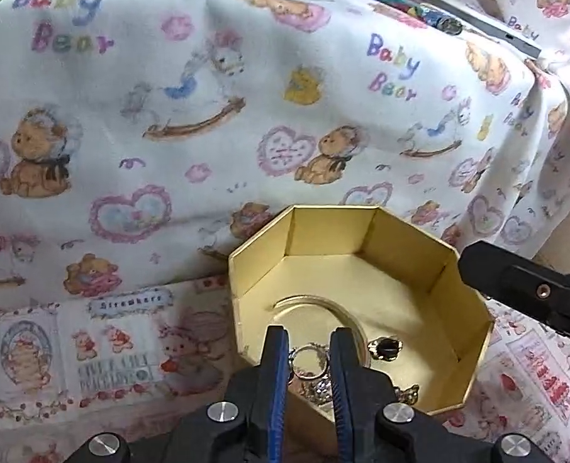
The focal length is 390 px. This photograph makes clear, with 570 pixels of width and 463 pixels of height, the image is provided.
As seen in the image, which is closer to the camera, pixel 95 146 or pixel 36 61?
pixel 36 61

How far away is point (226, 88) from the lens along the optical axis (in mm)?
138

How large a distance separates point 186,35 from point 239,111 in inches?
1.58

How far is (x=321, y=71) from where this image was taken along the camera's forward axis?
14.3 cm

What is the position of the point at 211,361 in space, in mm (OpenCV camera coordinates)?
(-35, 61, 172)

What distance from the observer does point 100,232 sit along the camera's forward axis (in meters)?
0.156

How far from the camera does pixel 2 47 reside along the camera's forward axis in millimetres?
87

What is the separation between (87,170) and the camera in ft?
0.439

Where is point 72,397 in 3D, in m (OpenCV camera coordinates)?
(-0.094, 0.071, 0.139)

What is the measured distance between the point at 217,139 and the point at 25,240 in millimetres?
95

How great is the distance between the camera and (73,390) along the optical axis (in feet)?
0.465

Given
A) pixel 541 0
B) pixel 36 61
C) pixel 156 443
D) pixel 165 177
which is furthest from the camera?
pixel 541 0

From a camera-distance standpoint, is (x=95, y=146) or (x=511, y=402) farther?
(x=511, y=402)

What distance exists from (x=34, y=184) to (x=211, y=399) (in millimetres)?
116

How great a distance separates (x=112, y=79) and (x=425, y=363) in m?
0.192

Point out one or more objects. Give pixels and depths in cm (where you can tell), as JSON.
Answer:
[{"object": "white baby-bear print fabric", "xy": [181, 121], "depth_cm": 14.0}, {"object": "small silver ring", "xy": [305, 363]}, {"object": "dark-stoned trinket", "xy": [385, 347], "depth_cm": 18.4}, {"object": "gold octagonal cardboard box", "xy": [439, 284], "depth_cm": 20.7}]

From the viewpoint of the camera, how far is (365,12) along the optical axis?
0.149 metres

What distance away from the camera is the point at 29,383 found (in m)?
0.136
